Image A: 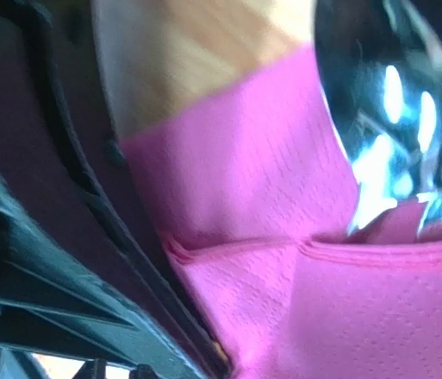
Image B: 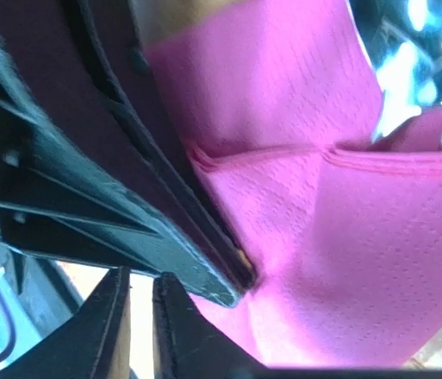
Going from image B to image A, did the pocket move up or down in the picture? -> down
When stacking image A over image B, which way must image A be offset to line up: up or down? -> up
